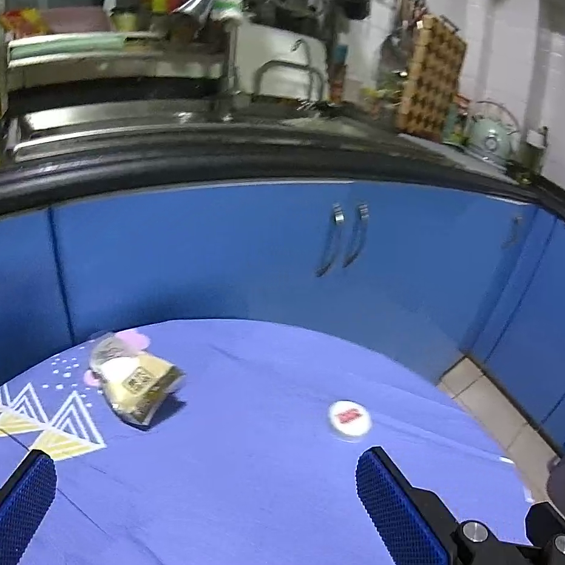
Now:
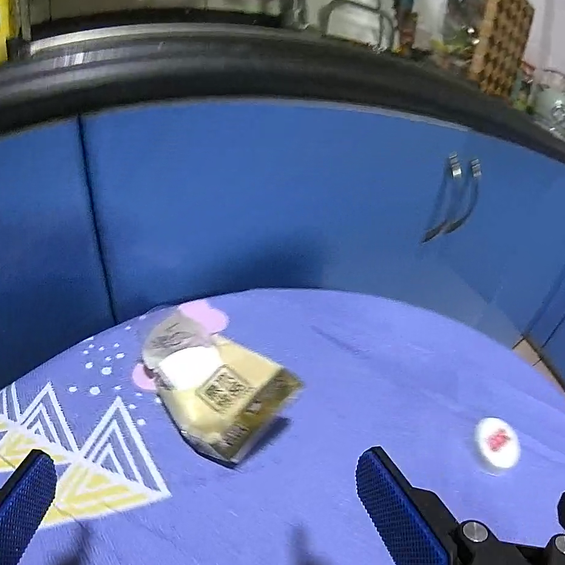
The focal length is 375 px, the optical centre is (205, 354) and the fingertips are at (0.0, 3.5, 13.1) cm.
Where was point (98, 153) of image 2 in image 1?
[62, 229]
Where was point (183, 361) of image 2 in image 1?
[114, 364]
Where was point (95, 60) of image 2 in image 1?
[62, 167]
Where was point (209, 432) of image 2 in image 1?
[129, 406]
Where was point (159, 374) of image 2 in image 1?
[100, 374]
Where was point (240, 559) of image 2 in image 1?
[150, 485]
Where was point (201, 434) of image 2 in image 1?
[124, 408]
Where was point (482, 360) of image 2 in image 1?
[349, 363]
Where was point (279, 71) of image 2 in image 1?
[204, 165]
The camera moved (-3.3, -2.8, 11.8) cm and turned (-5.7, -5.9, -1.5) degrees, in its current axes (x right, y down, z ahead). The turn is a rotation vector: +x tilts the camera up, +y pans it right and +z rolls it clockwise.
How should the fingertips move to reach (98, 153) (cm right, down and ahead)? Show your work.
In image 1: (62, 229)
Lens distortion: too large to triangulate
Depth by eye ≈ 19.4 cm
Right of the camera ≈ -6.4 cm
Down from the camera ≈ -12.0 cm
Offset = (right, down, depth) − fingertips = (-6.4, -12.0, 19.4) − (0.0, 3.5, 13.1) = (-6.4, -15.5, 6.3) cm
Between the fingers? no
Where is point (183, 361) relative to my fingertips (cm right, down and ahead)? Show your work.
In image 1: (114, 364)
Lens distortion: small
Without the rotation = (114, 364) rotated by (5.7, 5.9, 1.5) degrees = (154, 325)
Parallax in y = 325 − 361 = -36 px
Pixels from centre = 325 − 354 = -29 px
Depth = (focal length × move down − pixels from centre × move ahead) ÷ parallax = (375 × (-2.8) − (-29) × 11.8) ÷ (-36) = (-1050 − (-342.2)) ÷ (-36) = -707.8 ÷ (-36) = 19.7 cm
Right of the camera = (x − centre x) × depth ÷ focal length = (183 − 205) × 19.7 ÷ 375 = -1.2 cm
Down from the camera = (y − centre y) × depth ÷ focal length = (361 − 354) × 19.7 ÷ 375 = 0.4 cm
Offset = (right, down, depth) − fingertips = (-1.2, 0.4, 19.7) − (0.0, 3.5, 13.1) = (-1.2, -3.1, 6.6) cm
Between the fingers? no
